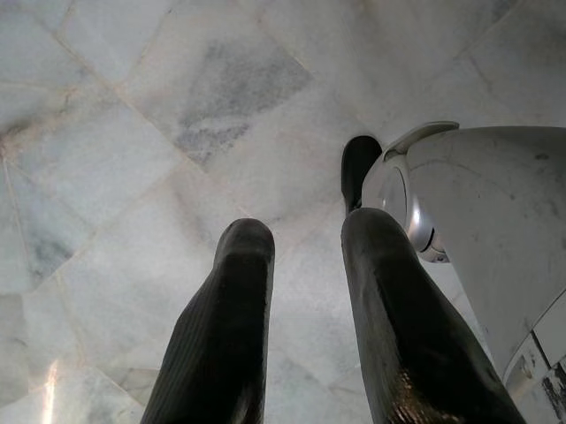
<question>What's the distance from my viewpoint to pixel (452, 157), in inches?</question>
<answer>Depth: 7.5 inches.</answer>
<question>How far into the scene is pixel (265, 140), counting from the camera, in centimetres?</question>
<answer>Pixel (265, 140) sits about 62.8 centimetres away.</answer>
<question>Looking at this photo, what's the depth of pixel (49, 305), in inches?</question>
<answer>Depth: 28.4 inches.</answer>
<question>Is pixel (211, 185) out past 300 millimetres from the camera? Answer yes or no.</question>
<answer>Yes</answer>
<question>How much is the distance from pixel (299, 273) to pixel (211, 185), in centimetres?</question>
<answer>Around 22.5 centimetres, point to point.</answer>
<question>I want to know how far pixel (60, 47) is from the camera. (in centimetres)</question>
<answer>The depth is 63.9 centimetres.</answer>
